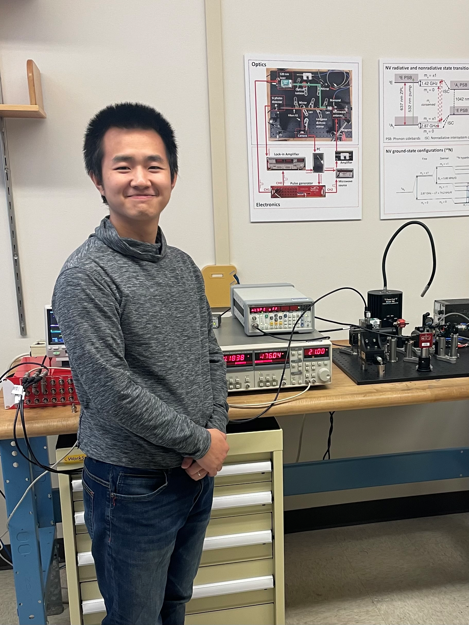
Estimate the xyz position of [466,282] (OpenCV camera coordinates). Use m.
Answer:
(1.10, -0.14, 2.16)

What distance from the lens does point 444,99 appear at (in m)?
2.01

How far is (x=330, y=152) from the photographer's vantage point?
1958 millimetres

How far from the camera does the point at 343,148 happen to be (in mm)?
1968

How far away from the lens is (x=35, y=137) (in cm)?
174

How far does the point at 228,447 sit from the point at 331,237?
1.24 m

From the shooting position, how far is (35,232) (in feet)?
5.89

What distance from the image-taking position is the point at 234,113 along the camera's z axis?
6.13ft

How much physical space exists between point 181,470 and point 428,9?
2114 mm

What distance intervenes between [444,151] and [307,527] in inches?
72.1

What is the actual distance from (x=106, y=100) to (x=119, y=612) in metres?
1.69

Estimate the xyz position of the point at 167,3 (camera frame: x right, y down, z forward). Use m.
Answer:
(-0.26, -1.19, 1.76)

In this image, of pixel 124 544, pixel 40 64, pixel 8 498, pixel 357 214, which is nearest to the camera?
pixel 124 544

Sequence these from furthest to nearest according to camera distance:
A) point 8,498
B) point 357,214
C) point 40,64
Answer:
point 357,214 > point 40,64 > point 8,498

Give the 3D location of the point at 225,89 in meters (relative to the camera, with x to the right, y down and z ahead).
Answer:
(-0.03, -0.90, 1.85)

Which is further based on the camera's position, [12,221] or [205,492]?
[12,221]

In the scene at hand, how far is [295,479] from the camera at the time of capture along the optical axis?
180cm

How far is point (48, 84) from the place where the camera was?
5.66ft

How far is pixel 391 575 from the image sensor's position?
1803mm

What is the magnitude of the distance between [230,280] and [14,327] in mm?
897

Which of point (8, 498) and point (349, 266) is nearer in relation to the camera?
point (8, 498)

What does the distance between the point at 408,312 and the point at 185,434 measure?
1.54 metres
